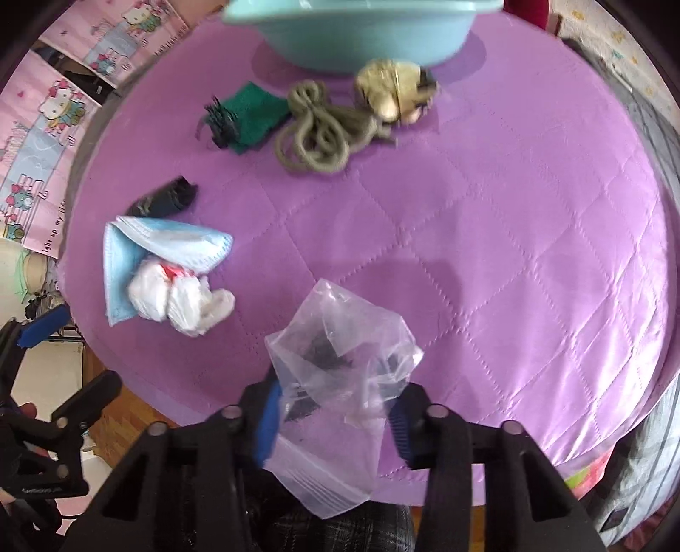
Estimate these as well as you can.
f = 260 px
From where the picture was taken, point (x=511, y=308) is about 0.129 m away.
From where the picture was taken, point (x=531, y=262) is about 0.128 m away.
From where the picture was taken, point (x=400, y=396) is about 0.090 m away.
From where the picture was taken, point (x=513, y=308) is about 0.129 m away.
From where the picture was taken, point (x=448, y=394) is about 0.133 m away.
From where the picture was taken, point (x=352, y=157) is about 0.166 m away.
